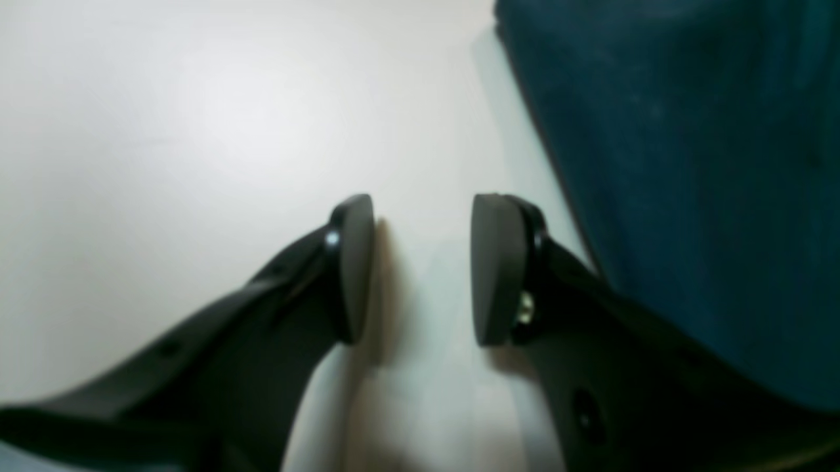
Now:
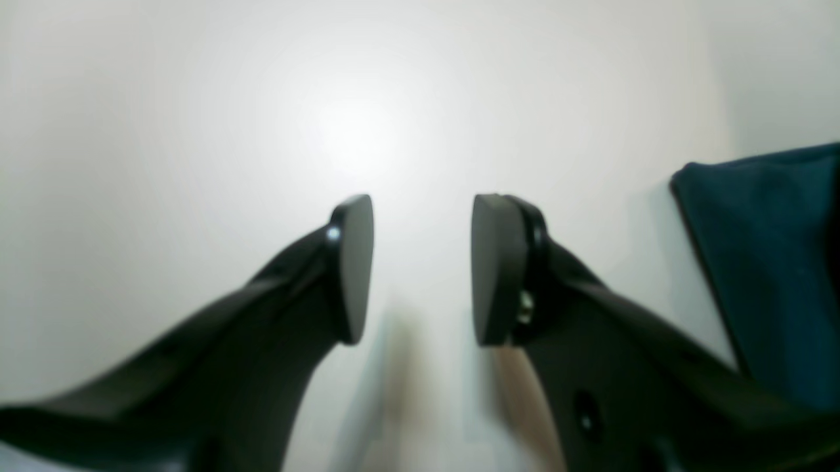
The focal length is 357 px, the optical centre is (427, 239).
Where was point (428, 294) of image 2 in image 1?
[141, 260]
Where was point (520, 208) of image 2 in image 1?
on the gripper
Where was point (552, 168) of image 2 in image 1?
[300, 52]
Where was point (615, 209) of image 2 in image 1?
[392, 97]
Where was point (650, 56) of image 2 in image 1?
out of view
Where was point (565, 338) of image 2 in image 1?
on the gripper
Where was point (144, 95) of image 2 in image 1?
out of view
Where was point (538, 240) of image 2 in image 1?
on the gripper
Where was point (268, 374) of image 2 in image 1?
on the gripper
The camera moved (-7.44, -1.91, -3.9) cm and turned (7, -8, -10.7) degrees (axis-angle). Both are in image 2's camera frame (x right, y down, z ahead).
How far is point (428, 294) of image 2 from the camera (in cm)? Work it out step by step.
In image 1: (141, 260)
Lens distortion: small
Corrected for the turn = (141, 260) rotated by (-7, 8, 10.7) degrees = (211, 255)
Disparity in x = 211 - 428 = -217 px
Pixels from centre = 211 - 427 = -216 px
Depth = (focal length * move right - pixels from centre * move ahead) / disparity = (357 * (-7.44) - (-216) * (-3.9)) / (-217) = (-2656.08 - 842.4) / (-217) = -3498.48 / (-217) = 16.1 cm
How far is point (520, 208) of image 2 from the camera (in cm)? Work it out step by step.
In image 1: it moves with the camera, so can't triangulate
Depth by eye ≈ 8.6 cm
